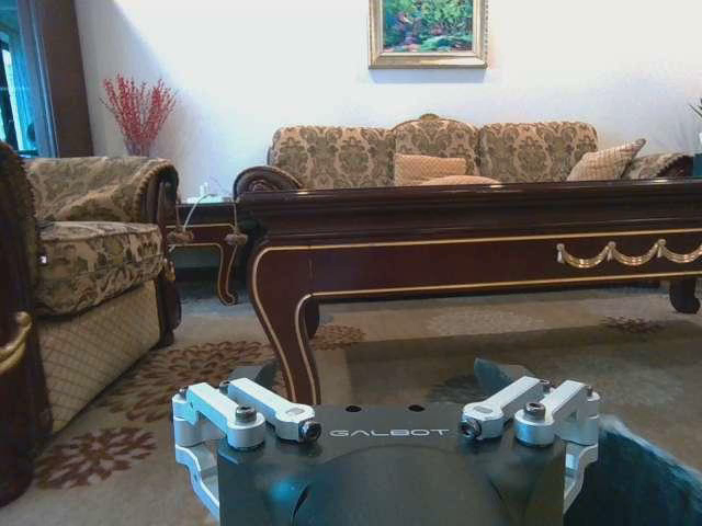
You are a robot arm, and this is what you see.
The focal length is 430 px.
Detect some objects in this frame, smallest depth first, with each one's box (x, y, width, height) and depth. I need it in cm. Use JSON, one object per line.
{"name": "dark wooden coffee table", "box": [239, 179, 463, 224], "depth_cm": 82.8}
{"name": "beige cushion", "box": [35, 221, 128, 95], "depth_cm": 92.0}
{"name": "floral upholstered armchair", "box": [0, 144, 180, 312], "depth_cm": 95.7}
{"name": "wooden side table", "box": [170, 203, 69, 102], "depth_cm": 209.7}
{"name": "beige cushion", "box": [421, 175, 80, 10], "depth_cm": 216.8}
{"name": "beige cushion", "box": [567, 139, 79, 42], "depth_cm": 231.3}
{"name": "blue curtain", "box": [0, 22, 36, 128], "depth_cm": 240.0}
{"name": "beige cushion", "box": [394, 153, 72, 33], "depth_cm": 257.4}
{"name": "floral upholstered sofa", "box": [234, 114, 458, 82], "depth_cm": 259.8}
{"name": "red branch flower arrangement", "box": [101, 75, 75, 82], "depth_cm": 266.2}
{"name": "gold framed painting", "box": [370, 0, 117, 69], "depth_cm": 284.1}

